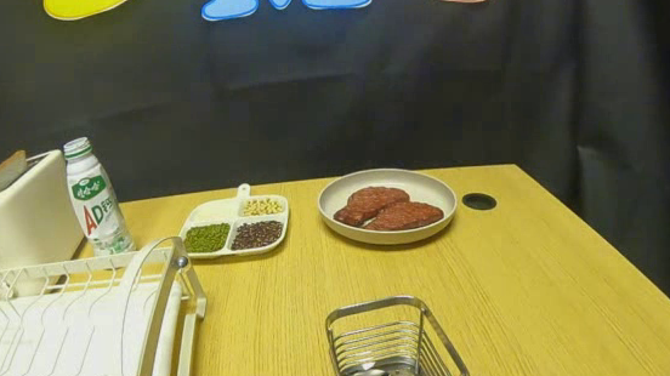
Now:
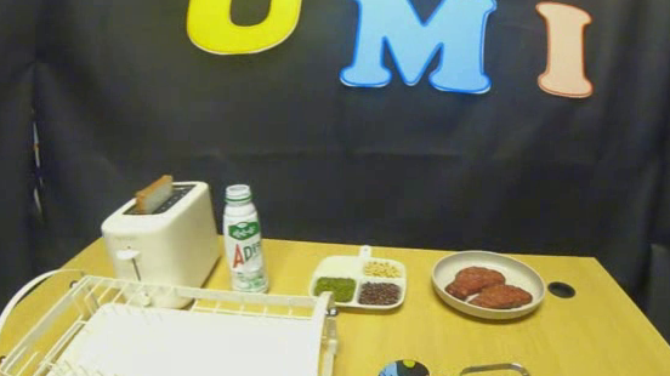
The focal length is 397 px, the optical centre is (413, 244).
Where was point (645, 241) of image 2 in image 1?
[570, 145]
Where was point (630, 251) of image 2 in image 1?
[556, 156]
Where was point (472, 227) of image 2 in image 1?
[372, 149]
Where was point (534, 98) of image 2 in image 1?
[424, 7]
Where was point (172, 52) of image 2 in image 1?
[30, 29]
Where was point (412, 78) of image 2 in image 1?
[281, 1]
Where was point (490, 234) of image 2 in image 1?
[394, 154]
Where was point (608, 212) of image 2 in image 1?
[525, 118]
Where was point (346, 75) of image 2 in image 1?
[208, 10]
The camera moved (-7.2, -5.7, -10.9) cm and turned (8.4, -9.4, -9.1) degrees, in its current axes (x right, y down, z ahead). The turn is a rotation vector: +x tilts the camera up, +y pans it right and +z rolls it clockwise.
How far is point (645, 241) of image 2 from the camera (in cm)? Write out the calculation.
Match in image 1: (570, 145)
Lens distortion: too large to triangulate
Estimated depth ≈ 100.8 cm
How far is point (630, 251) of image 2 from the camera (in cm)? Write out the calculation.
Match in image 1: (556, 156)
Lens distortion: too large to triangulate
Estimated depth ≈ 103.3 cm
